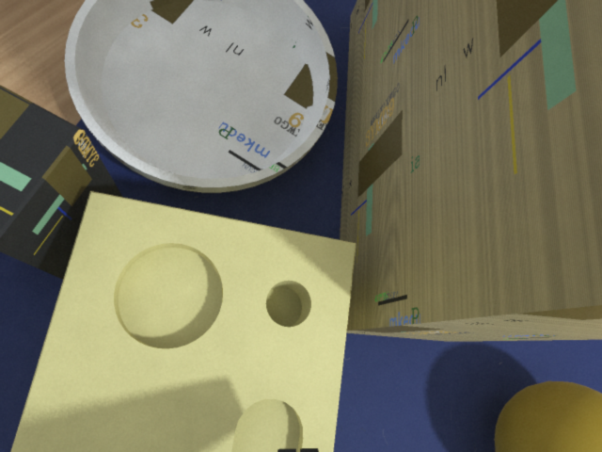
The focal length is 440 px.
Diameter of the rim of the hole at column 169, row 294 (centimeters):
3.2
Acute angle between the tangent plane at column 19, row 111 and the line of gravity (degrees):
90
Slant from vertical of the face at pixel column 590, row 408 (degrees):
41
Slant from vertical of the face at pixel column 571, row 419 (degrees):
40
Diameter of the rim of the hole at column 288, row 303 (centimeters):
1.5
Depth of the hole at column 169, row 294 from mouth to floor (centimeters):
0.7
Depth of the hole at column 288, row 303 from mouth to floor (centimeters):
1.5
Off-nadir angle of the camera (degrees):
19
